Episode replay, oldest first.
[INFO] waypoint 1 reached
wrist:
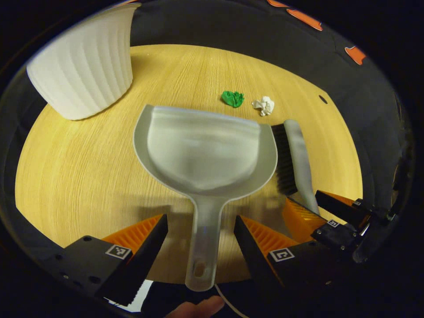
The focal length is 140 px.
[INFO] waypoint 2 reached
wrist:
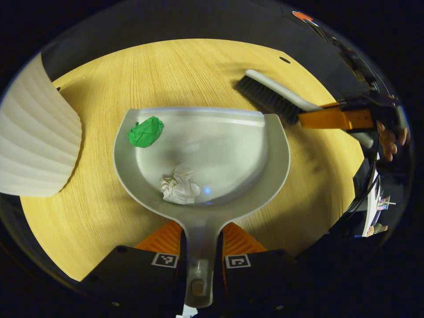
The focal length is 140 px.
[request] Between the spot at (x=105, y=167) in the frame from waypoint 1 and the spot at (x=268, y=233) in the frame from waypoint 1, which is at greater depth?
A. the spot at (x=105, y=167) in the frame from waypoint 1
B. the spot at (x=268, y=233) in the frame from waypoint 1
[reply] A
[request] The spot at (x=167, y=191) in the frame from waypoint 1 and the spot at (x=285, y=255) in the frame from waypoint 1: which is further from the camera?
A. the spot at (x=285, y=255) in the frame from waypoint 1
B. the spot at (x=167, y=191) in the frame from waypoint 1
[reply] B
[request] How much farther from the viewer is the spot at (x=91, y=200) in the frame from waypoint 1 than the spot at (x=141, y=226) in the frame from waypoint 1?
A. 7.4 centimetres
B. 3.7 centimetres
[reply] B
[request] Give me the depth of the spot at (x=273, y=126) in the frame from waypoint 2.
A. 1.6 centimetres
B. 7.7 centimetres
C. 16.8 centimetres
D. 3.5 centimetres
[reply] C
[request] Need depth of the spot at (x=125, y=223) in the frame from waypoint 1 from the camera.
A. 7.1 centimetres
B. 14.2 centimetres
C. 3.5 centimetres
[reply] B
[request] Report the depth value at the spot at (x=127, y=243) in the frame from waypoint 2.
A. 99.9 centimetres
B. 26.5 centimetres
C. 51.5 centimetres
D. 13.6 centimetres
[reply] D
